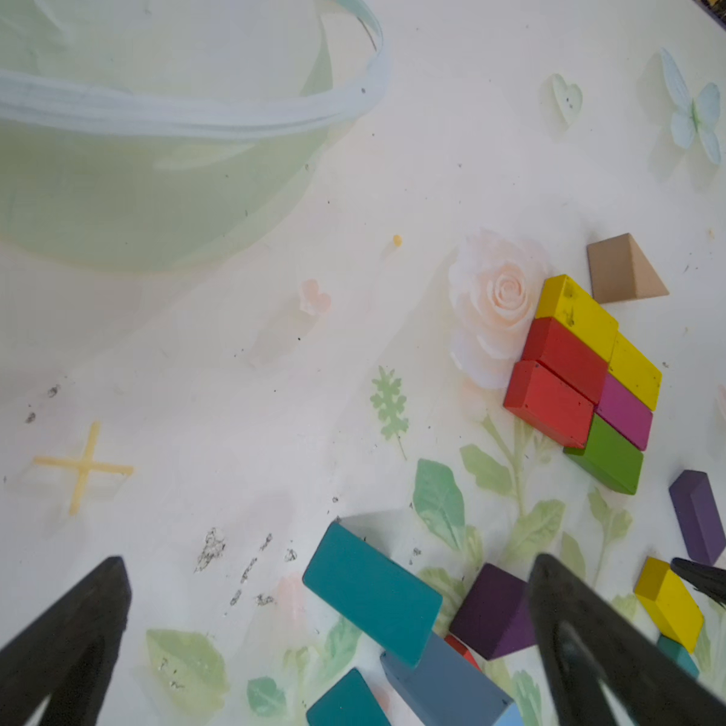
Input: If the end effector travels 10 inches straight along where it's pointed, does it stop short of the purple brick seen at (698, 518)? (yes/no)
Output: no
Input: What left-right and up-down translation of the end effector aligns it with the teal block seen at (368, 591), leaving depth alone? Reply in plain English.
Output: Aligning the claw with the teal block seen at (368, 591) in the end effector's frame takes 0.6 inches right and 3.2 inches down.
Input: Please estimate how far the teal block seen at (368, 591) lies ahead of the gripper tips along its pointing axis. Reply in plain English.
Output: The along-axis distance from the fingertips to the teal block seen at (368, 591) works out to 2.1 inches.
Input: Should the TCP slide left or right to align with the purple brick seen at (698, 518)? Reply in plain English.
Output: For alignment with the purple brick seen at (698, 518), the direction of travel is right.
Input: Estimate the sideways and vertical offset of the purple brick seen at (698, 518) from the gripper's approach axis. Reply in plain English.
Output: To line the gripper up with the purple brick seen at (698, 518) in its own frame, it should move 11.1 inches right and 6.3 inches down.
